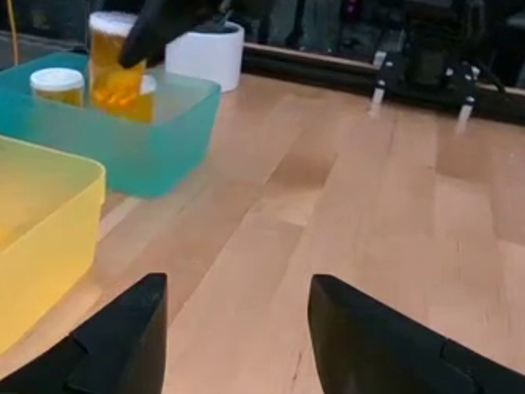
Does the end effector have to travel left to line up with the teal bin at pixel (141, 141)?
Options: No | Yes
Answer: Yes
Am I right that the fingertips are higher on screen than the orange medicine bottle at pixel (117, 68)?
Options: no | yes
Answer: no
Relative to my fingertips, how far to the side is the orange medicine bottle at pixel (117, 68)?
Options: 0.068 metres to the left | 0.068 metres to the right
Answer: 0.068 metres to the left
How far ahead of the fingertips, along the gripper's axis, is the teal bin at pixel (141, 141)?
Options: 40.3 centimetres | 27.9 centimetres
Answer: 27.9 centimetres
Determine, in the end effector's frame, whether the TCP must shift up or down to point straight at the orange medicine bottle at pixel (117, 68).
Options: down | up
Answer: up
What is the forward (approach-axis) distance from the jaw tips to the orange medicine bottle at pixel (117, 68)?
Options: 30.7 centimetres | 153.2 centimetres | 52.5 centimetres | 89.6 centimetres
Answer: 30.7 centimetres
